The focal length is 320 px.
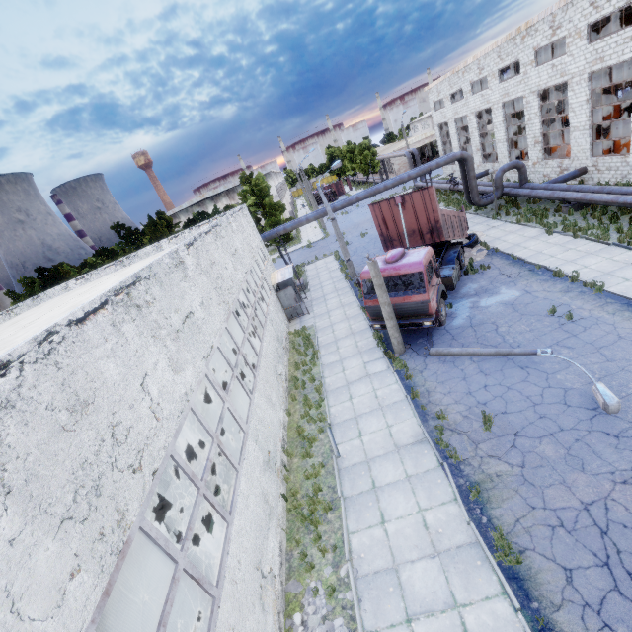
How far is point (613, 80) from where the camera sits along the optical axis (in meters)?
36.0

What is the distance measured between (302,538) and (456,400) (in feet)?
21.1

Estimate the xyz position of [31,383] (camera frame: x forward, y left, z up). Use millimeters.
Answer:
(3883, 3501, -831)

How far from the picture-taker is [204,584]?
5410mm

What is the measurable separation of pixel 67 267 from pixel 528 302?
139 ft

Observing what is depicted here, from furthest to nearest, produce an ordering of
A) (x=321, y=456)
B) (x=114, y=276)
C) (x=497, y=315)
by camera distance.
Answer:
(x=114, y=276) > (x=497, y=315) > (x=321, y=456)

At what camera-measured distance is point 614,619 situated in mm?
5480

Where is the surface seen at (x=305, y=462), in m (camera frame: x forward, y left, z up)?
(10.95, 0.36, -5.08)

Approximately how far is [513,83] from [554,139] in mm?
6520

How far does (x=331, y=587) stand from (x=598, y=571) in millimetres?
5384

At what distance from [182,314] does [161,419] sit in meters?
3.00

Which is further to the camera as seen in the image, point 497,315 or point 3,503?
point 497,315

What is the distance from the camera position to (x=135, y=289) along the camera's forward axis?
21.7 ft

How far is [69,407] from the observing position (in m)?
4.24

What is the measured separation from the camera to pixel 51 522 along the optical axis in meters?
3.53

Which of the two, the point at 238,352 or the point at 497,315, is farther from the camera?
the point at 497,315

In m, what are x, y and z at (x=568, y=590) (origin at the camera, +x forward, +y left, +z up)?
(5.99, -4.78, -5.20)

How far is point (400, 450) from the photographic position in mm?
9930

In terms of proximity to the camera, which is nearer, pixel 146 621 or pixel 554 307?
pixel 146 621

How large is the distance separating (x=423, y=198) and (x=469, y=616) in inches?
546

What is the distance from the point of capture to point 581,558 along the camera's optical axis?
6293 millimetres

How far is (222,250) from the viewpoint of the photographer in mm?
13438

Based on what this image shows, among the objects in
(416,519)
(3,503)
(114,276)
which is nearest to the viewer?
(3,503)
